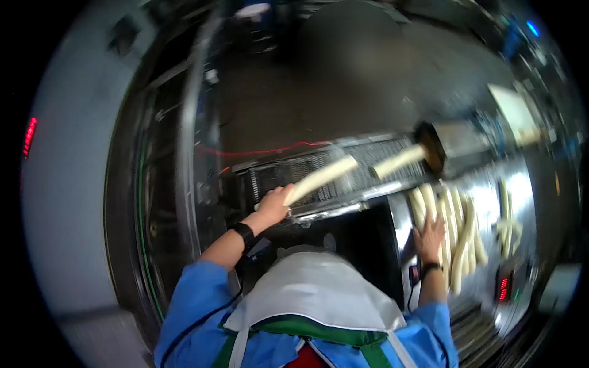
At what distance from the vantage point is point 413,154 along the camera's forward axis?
2.155 ft

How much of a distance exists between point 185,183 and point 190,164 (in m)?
0.080

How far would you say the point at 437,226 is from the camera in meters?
0.539

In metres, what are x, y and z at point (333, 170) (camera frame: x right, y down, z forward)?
(0.085, -0.052, 0.631)

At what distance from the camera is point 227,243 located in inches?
14.75

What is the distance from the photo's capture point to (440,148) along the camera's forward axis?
1.893 ft

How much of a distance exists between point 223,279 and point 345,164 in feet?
1.665

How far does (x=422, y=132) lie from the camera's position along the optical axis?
25.34 inches

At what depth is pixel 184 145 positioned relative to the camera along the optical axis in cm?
68.1

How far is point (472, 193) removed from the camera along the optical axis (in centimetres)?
57.9

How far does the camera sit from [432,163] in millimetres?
612

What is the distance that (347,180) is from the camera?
63.9 cm

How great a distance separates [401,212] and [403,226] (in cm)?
5.0

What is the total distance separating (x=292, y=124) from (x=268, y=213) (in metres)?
1.371

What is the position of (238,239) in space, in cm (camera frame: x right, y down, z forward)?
(-15.9, 12.3, 40.0)

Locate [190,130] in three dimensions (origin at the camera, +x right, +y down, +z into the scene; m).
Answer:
(-0.527, -0.250, 0.702)

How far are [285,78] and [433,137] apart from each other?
1894 mm
